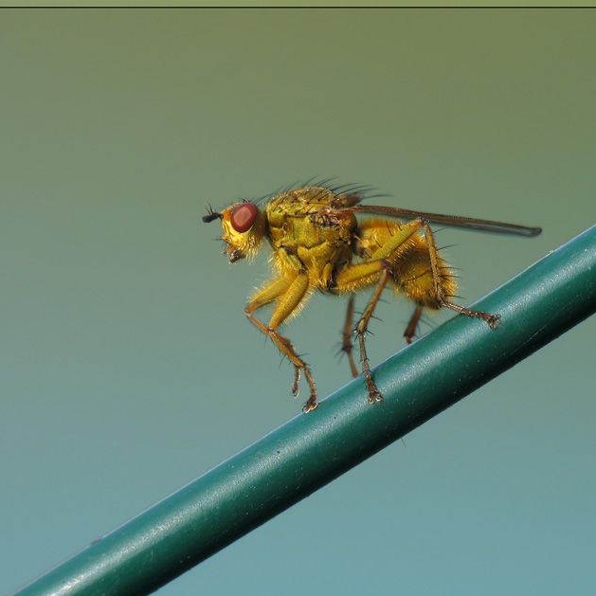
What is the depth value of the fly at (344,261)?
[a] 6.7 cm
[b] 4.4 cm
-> b
